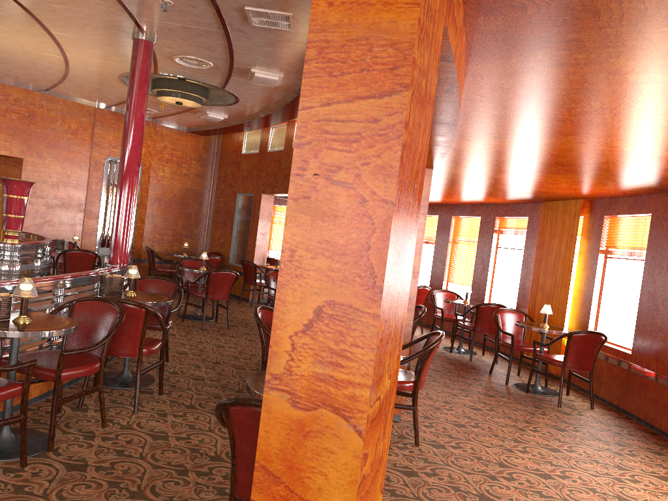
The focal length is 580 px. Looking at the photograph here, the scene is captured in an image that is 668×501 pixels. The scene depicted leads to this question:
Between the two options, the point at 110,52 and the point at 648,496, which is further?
the point at 110,52

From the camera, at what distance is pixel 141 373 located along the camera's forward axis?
4159 mm

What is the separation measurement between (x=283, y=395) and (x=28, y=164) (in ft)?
31.4

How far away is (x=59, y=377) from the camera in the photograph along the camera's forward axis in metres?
3.30

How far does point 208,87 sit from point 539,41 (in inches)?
286

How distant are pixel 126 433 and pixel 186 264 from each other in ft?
17.6

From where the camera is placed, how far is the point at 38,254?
7.67 meters

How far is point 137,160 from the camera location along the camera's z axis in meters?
5.91

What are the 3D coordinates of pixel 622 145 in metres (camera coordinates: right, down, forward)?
(1.90, -0.74, 3.81)

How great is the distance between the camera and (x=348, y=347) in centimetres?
135

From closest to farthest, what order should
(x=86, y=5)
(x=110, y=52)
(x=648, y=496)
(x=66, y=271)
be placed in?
1. (x=648, y=496)
2. (x=86, y=5)
3. (x=110, y=52)
4. (x=66, y=271)

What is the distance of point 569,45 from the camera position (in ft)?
7.24

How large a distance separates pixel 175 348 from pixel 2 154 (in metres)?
5.25

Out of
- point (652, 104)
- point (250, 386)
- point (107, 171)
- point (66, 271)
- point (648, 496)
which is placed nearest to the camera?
point (250, 386)

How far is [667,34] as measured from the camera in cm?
199

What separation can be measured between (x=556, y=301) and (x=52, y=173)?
8173 millimetres

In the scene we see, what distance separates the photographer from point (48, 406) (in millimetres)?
4026

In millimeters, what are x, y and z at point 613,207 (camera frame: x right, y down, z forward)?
(3148, -579, 6514)

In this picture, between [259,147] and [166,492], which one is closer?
[166,492]

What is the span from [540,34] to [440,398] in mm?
4100

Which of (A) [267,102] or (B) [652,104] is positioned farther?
(A) [267,102]

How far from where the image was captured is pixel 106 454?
335cm

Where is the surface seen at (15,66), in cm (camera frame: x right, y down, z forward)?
(-439, -266, 799)
